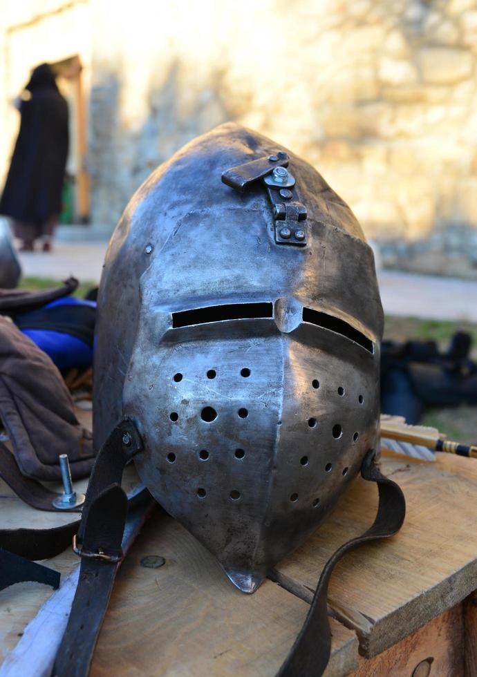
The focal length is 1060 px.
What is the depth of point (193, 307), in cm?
72.9
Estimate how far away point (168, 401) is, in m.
0.715
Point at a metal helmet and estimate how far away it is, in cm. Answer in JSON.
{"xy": [242, 344], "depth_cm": 71.4}
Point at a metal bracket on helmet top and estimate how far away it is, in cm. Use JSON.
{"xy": [276, 195], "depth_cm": 77.1}
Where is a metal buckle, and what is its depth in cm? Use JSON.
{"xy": [95, 555], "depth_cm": 69.3}
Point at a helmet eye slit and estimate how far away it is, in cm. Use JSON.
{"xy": [222, 313], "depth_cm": 73.3}
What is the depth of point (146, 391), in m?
0.727
